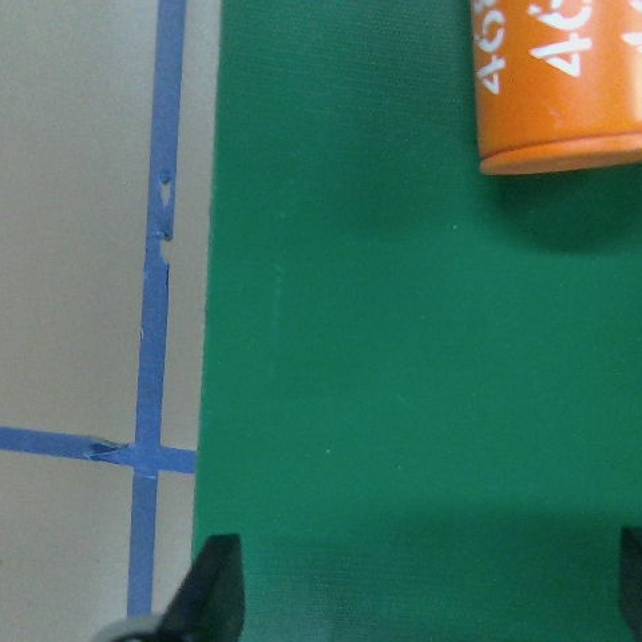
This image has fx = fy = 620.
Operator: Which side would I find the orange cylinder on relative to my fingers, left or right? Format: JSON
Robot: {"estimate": "right"}
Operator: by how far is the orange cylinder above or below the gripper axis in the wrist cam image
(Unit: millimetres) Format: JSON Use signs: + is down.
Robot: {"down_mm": -111}
